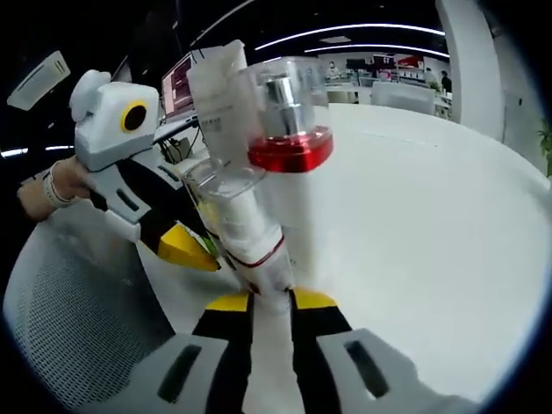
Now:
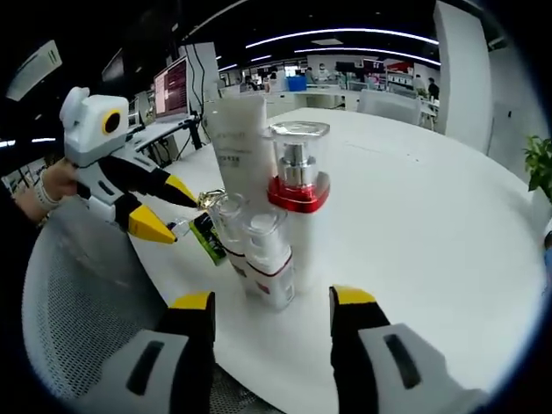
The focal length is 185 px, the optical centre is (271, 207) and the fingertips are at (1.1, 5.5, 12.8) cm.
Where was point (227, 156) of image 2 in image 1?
[209, 119]
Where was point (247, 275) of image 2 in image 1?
[236, 268]
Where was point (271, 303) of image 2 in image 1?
[266, 306]
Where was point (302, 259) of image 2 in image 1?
[304, 249]
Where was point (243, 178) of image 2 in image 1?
[227, 143]
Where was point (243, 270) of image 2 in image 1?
[231, 261]
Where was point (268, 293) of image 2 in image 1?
[257, 292]
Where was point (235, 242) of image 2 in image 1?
[210, 220]
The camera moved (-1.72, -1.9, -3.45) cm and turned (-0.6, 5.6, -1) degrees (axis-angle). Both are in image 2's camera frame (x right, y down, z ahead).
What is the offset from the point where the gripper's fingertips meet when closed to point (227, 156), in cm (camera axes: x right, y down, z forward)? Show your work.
In image 1: (209, 119)
Lens distortion: too large to triangulate
Depth by eye ≈ 13.4 cm
Right of the camera ≈ -3.3 cm
Down from the camera ≈ -3.9 cm
Offset = (right, down, depth) − fingertips = (-3.3, -3.9, 13.4) − (1.1, 5.5, 12.8) = (-4.4, -9.4, 0.6) cm
Between the fingers? no
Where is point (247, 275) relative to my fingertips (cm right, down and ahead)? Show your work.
In image 1: (236, 268)
Lens distortion: small
Without the rotation = (236, 268) rotated by (0.6, -5.6, 1) degrees = (216, 267)
Disparity in x = 216 − 247 = -31 px
Pixels from centre = 216 − 271 = -55 px
Depth = (focal length × move right − pixels from centre × move ahead) ÷ disparity = (185 × (-1.72) − (-55) × (-3.45)) ÷ (-31) = (-318.2 − 189.75) ÷ (-31) = -507.95 ÷ (-31) = 16.4 cm
Right of the camera ≈ -2.2 cm
Down from the camera ≈ 6.3 cm
Offset = (right, down, depth) − fingertips = (-2.2, 6.3, 16.4) − (1.1, 5.5, 12.8) = (-3.3, 0.8, 3.6) cm
Between the fingers? no
